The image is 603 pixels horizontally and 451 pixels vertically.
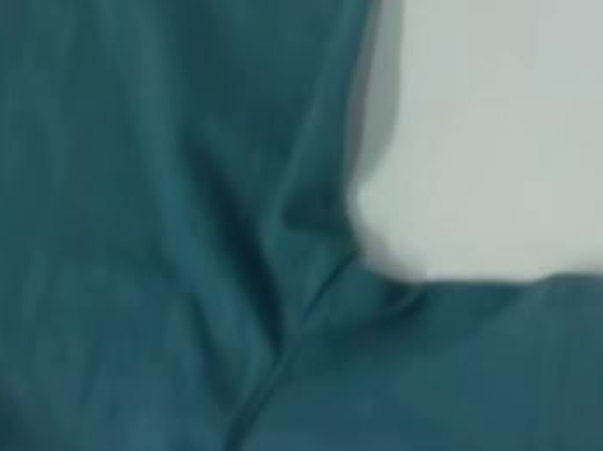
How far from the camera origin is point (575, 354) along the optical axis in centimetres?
25.9

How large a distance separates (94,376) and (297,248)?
6.8 cm

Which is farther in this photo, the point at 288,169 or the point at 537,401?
the point at 288,169

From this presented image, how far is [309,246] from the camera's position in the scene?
0.960 ft

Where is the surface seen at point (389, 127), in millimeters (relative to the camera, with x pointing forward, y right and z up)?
(297, 25, 28)

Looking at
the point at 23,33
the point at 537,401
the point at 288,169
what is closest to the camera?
the point at 537,401

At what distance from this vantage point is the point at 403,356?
27.3 centimetres

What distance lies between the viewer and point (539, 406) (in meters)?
0.258

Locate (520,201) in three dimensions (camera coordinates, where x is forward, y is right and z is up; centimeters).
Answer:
(27.8, 5.8, 0.6)

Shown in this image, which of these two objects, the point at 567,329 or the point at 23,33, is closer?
the point at 567,329

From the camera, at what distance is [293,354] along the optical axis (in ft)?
0.932

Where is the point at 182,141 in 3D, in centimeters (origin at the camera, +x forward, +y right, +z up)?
(31.7, -3.6, 2.5)

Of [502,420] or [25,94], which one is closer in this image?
[502,420]

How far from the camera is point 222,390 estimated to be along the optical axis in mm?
287

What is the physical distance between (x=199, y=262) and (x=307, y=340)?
0.041 m

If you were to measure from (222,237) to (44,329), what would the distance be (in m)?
0.060

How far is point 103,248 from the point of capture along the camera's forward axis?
0.315 metres

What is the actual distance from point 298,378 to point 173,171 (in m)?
0.076

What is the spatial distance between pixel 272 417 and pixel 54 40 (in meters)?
0.150

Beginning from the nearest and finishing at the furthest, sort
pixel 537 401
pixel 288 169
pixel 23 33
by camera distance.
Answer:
1. pixel 537 401
2. pixel 288 169
3. pixel 23 33

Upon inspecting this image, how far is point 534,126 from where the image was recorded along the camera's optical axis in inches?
11.15

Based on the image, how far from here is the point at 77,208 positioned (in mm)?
323
